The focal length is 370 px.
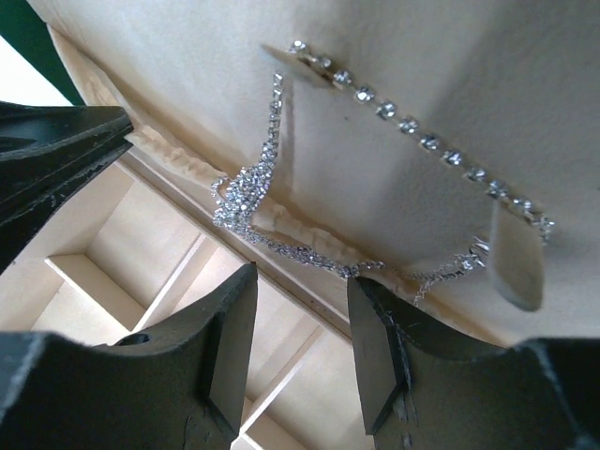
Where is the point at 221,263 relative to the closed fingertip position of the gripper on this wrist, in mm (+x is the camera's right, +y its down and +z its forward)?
(-49, 14, 81)

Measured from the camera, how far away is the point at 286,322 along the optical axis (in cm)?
22.6

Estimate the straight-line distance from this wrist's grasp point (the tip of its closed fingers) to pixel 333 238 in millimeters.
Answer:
27

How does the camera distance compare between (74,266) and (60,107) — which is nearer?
(60,107)

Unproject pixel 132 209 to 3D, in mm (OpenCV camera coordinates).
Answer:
(-111, -4, 242)

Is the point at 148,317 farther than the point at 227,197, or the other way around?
the point at 148,317

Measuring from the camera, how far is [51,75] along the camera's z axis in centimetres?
13.9

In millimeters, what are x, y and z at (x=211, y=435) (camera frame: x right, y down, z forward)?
(-20, 49, 79)

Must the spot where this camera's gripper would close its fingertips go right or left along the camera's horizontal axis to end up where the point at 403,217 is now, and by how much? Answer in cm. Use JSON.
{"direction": "right", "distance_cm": 2.6}

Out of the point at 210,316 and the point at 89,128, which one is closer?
the point at 210,316

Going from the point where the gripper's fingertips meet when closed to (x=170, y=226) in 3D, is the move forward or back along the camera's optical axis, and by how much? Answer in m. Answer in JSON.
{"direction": "forward", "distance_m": 0.088}

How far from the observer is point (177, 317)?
3.48 inches

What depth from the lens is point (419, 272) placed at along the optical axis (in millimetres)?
110

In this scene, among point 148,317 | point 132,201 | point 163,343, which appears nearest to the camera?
point 163,343

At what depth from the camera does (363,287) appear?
0.365 feet

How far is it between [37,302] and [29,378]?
10.00 inches

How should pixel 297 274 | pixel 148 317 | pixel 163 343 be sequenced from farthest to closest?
pixel 148 317, pixel 297 274, pixel 163 343

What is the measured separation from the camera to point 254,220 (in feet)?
0.446

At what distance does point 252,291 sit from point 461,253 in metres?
0.077

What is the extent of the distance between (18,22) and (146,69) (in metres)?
0.052

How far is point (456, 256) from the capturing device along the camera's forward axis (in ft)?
0.291

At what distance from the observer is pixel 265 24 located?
0.209ft

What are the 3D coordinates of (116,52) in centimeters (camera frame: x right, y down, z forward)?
(-5.8, -5.1, 11.6)

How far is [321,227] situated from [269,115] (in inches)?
2.00

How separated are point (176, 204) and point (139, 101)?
54 mm

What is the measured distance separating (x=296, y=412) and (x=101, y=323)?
0.140 m

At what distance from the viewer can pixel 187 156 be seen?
0.140 meters
